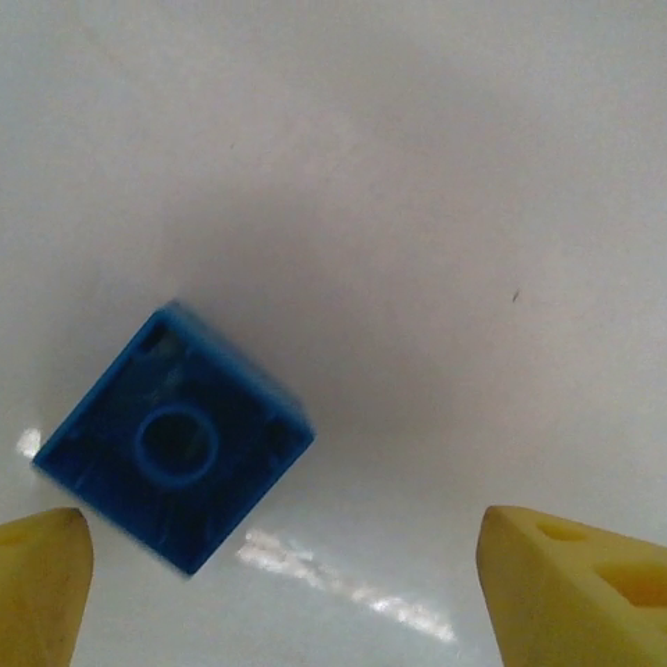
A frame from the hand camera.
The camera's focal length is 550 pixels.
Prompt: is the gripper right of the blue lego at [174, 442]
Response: Yes

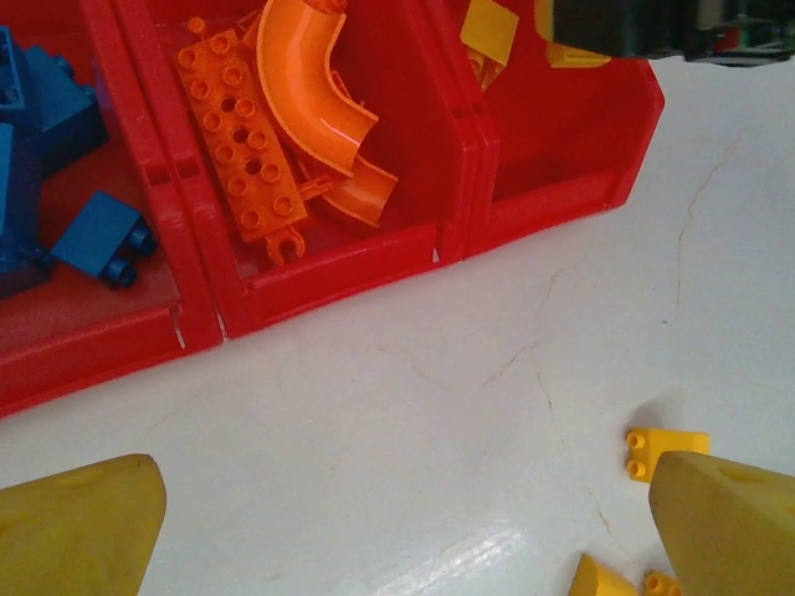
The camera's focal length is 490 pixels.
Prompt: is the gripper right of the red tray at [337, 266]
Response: Yes

